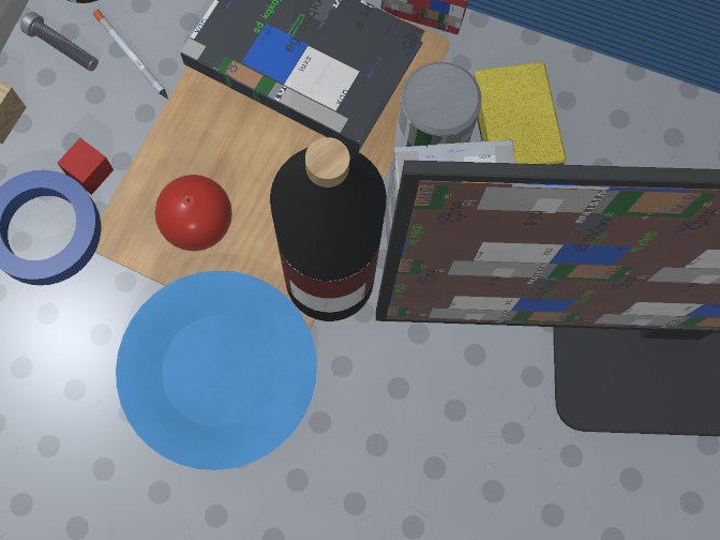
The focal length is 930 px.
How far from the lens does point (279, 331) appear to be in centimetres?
89.8

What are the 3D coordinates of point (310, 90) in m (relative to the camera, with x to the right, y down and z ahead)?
(-0.051, -0.184, 0.950)

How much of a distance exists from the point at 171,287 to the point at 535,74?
0.425 meters

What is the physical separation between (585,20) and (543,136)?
1068 millimetres

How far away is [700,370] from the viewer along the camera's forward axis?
2.959 ft

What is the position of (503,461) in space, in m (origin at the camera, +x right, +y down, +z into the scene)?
(0.135, 0.180, 0.883)

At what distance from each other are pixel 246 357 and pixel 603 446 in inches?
13.76

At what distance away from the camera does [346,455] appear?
880 millimetres

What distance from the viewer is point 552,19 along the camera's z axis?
190.1 cm

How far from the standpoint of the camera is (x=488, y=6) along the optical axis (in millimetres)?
1905

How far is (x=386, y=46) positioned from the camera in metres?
0.965

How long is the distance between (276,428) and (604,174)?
476 mm

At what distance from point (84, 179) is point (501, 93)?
1.405 ft

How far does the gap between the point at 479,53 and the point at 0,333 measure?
57.2cm

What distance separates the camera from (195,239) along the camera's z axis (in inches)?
34.54

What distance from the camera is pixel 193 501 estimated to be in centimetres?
86.5

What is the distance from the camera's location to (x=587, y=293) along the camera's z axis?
0.708 m

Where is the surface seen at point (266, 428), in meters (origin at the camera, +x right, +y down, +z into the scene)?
(-0.088, 0.149, 0.870)
